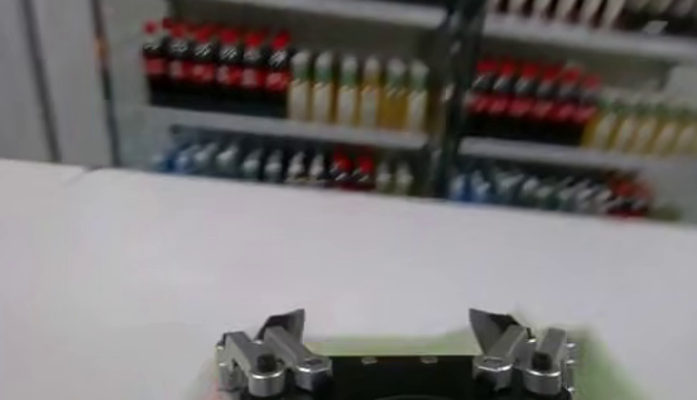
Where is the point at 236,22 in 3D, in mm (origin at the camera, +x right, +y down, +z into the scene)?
(-382, -609, 1468)

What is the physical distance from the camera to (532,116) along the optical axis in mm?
1307

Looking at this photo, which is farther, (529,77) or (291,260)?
(529,77)

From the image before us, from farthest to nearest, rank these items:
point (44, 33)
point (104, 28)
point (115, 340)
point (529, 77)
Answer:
1. point (44, 33)
2. point (529, 77)
3. point (104, 28)
4. point (115, 340)

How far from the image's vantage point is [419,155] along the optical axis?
4.456 ft

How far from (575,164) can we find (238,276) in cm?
153.9

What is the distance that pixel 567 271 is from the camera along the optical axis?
0.48 meters

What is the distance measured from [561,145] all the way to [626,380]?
3.832ft

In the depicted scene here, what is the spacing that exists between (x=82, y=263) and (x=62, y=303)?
6.2 cm

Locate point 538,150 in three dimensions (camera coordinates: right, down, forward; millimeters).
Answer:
(607, -156, 1310)

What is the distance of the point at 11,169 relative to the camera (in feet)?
1.91

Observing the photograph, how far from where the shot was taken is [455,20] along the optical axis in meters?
1.13

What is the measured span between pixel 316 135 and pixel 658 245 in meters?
0.94

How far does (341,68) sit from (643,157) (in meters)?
1.03

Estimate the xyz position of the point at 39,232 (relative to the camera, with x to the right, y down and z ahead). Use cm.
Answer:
(-32.5, 3.5, 44.7)

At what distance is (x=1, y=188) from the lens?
526 mm

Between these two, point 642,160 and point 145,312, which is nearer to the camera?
point 145,312

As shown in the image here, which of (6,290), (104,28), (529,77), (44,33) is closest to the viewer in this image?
(6,290)

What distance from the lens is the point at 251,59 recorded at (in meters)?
1.24

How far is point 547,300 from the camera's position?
1.383 feet

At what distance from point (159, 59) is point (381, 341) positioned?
1177 mm

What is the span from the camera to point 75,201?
519 mm

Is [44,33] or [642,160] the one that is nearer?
[642,160]
